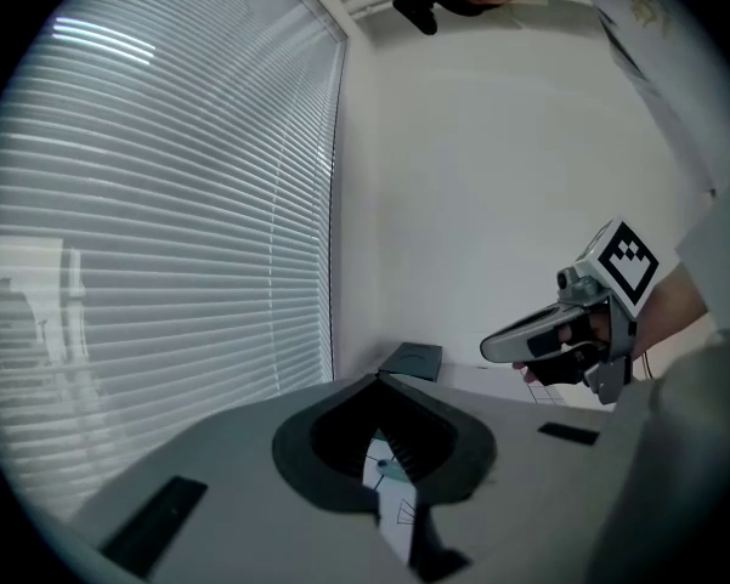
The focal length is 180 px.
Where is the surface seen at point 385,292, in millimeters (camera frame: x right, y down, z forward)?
(78, 0, 692)

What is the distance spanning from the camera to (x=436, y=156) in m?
0.579

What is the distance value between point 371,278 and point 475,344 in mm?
432

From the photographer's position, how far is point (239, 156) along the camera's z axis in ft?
0.850

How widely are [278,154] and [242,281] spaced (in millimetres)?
293

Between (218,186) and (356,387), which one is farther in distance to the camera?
(218,186)

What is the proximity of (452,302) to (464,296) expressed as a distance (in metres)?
0.046

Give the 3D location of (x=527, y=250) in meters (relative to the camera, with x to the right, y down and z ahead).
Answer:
(0.527, -0.132, 0.465)

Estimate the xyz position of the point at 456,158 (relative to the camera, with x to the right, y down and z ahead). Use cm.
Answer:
(33.8, -50.2, 54.7)

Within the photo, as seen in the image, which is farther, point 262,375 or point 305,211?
point 305,211

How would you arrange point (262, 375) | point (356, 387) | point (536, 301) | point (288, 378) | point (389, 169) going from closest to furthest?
point (356, 387) < point (262, 375) < point (288, 378) < point (536, 301) < point (389, 169)

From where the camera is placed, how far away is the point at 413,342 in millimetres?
648

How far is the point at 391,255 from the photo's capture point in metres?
0.676

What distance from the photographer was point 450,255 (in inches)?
22.90

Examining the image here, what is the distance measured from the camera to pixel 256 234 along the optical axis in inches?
12.48

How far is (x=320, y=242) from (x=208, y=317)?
316 millimetres

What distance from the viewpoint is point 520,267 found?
478 mm

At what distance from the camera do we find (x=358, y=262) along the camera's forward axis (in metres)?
0.583

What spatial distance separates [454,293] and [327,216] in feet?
1.538

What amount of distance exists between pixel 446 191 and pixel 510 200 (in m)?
0.229

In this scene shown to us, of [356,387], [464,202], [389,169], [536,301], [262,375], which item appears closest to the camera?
[356,387]

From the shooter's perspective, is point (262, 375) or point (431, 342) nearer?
point (262, 375)

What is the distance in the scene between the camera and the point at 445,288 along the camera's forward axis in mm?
594
